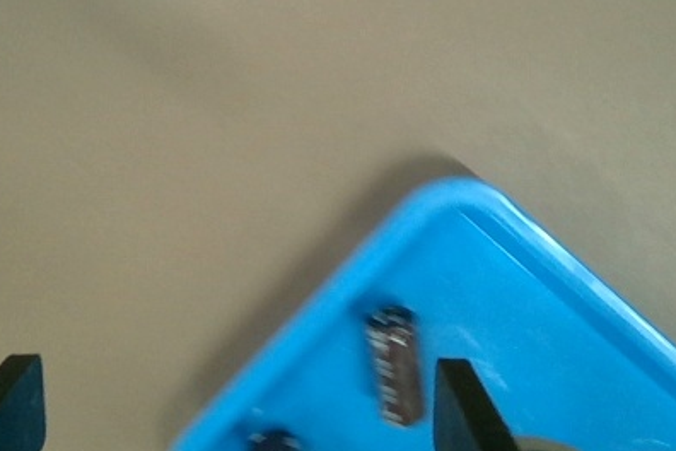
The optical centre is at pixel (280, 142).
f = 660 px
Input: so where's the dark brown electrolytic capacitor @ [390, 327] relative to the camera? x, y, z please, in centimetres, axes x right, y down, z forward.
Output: 6.1, 10.3, 36.7
